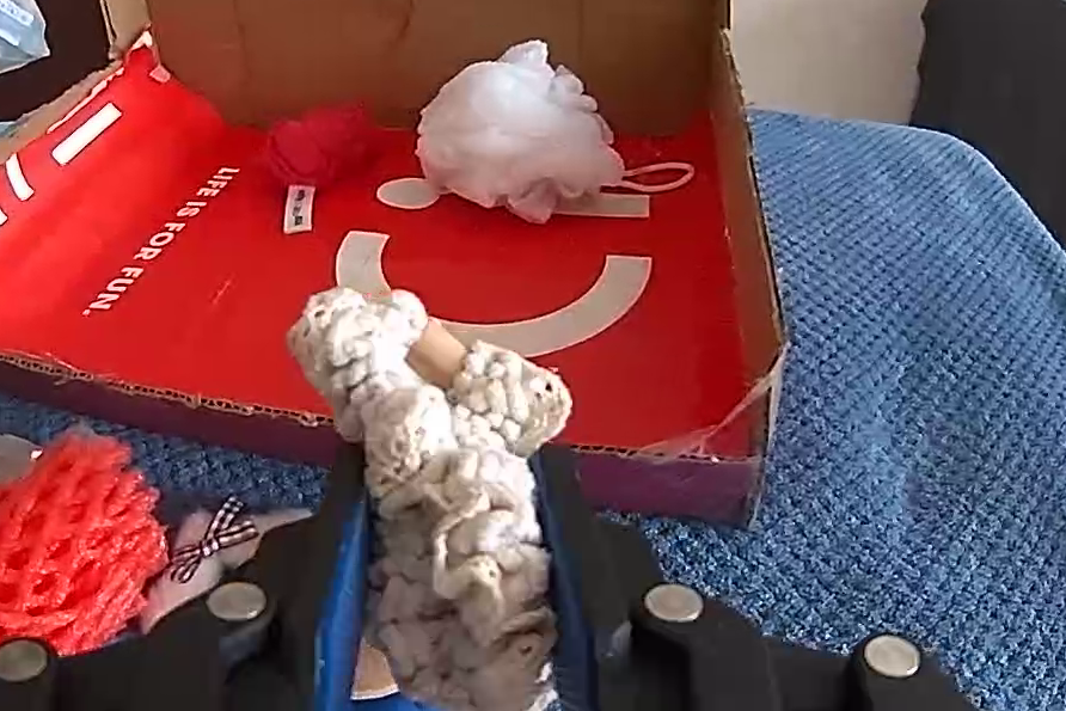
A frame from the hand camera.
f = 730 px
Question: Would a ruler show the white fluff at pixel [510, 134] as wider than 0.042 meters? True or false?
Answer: true

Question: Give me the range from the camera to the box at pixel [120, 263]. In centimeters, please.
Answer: approximately 34.4 centimeters

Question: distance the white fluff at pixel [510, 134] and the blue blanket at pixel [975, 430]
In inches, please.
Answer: approximately 8.8 inches

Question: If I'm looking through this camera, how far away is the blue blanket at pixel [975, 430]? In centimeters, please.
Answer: approximately 21.2 centimeters

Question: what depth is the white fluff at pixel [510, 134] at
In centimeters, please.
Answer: approximately 31.0 centimeters

